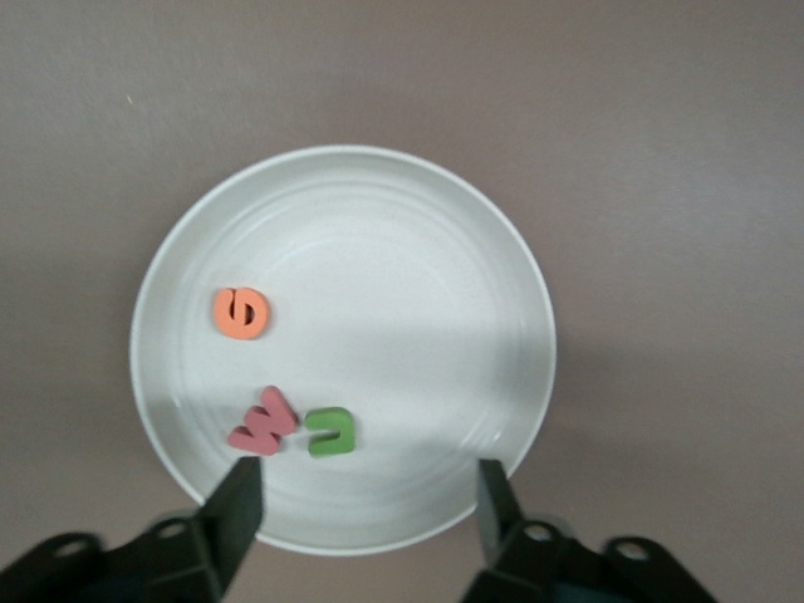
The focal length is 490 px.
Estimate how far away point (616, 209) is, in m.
0.26
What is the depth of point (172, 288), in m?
0.23
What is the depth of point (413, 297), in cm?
24.7
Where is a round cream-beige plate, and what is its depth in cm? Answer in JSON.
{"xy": [415, 251], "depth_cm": 24.3}
